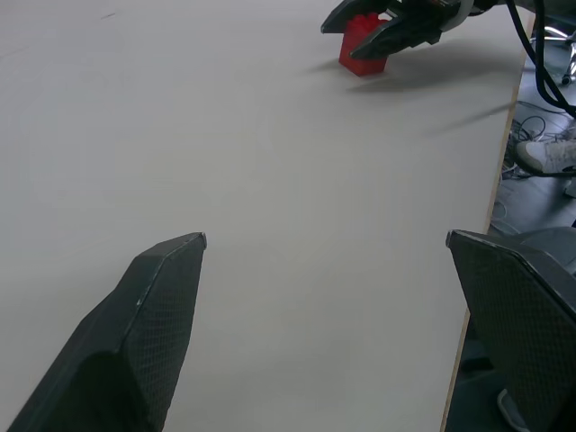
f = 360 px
Operator: Of the spot at pixel (164, 366) and the red cube at pixel (364, 67), which has the smaller depth? Reply in plain English.
Robot: Of the red cube at pixel (364, 67) and the spot at pixel (164, 366), the one nearer the lens is the spot at pixel (164, 366).
Operator: Is the spot at pixel (402, 103) set back farther from the camera than the spot at pixel (133, 296)?
Robot: Yep.
Operator: The spot at pixel (164, 366) and the red cube at pixel (364, 67): distance (inches)? No need to be exact. Reply in plain English.
Robot: The spot at pixel (164, 366) and the red cube at pixel (364, 67) are 12 inches apart.
Operator: From where the camera is, is the spot at pixel (74, 352) the more distant one compared to the spot at pixel (466, 103)?
Robot: Nope.
